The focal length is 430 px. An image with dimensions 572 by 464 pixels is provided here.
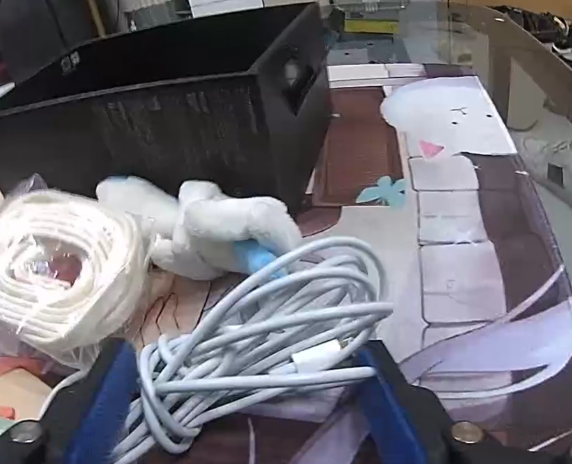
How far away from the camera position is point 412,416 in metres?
0.081

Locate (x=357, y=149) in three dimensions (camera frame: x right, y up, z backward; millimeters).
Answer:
(40, 45, -232)

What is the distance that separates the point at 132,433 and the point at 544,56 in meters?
0.440

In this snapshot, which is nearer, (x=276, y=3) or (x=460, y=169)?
(x=460, y=169)

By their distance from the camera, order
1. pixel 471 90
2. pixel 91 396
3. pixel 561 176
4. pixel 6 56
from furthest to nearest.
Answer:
pixel 6 56 > pixel 471 90 > pixel 561 176 > pixel 91 396

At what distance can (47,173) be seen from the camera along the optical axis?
19.1 centimetres

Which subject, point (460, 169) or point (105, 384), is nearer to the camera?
point (105, 384)

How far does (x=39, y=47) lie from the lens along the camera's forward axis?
192.7 centimetres

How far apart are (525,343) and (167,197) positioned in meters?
0.146

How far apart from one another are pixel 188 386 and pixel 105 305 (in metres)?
0.043

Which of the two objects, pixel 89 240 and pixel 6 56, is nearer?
pixel 89 240

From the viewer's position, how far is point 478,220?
17.5 centimetres

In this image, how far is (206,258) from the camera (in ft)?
0.491

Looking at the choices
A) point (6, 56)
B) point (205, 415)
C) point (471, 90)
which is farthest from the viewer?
point (6, 56)

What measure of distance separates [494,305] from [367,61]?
0.869 ft

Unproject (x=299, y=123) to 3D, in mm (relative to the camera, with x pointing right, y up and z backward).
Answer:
(7, 49, -190)

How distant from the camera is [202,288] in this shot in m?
0.168

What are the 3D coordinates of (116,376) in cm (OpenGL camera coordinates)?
(-4.2, -3.6, -9.6)

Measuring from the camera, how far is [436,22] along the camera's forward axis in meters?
0.458

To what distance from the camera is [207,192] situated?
156mm

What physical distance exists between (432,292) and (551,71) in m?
0.301

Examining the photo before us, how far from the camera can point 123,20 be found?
203.3cm

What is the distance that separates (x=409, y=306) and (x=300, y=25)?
13.6 centimetres
